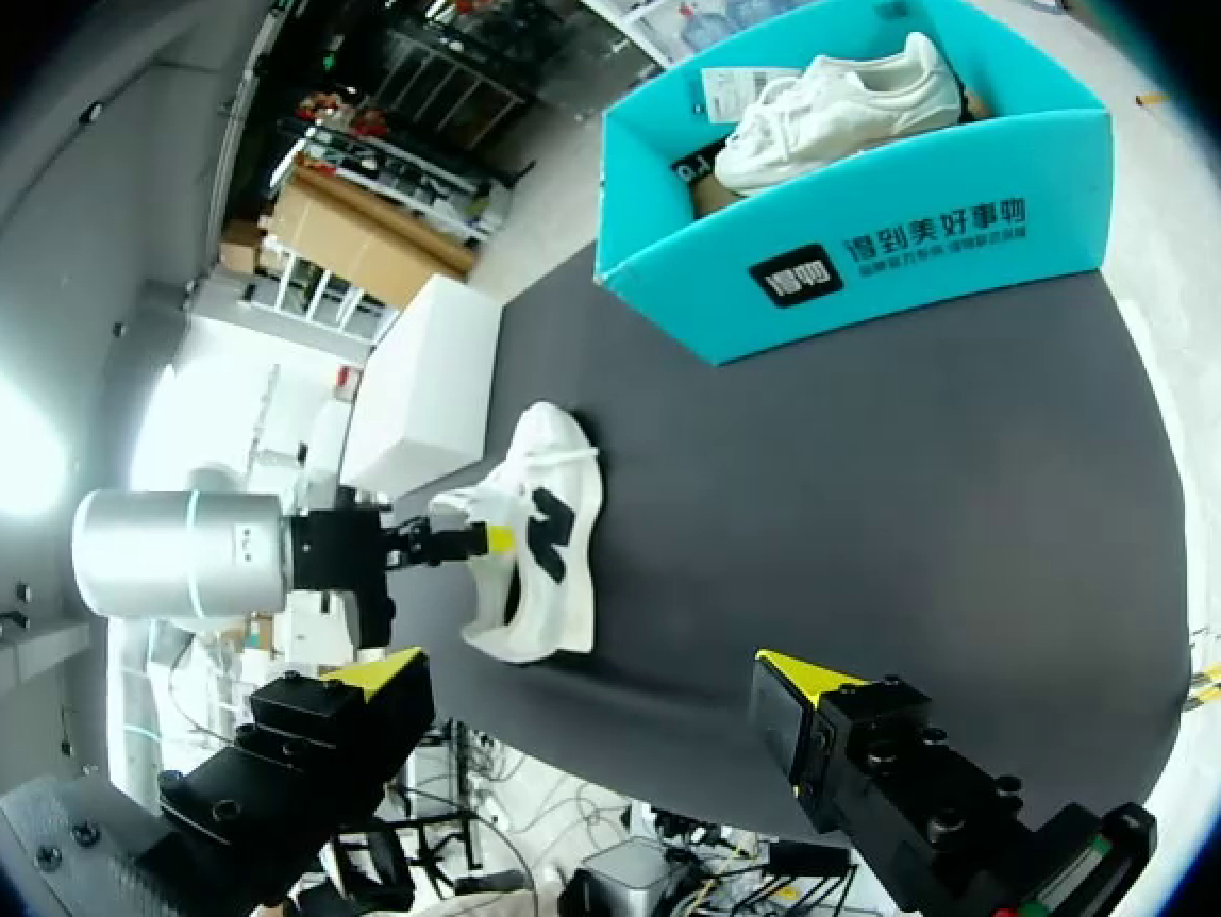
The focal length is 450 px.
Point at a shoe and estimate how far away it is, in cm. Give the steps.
Position in the image: (541, 492)
Endpoints: (509, 450), (542, 656)
Size in pixels = sqrt((542 - 509)**2 + (656 - 450)**2) = 209 px
Real size ~ 21.4 cm
Distance from the camera = focal length * real size / size in pixels = 450 * 21.4 / 209 = 46.1 cm
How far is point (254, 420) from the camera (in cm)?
362.2
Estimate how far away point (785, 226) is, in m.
0.220
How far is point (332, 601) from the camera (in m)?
3.346
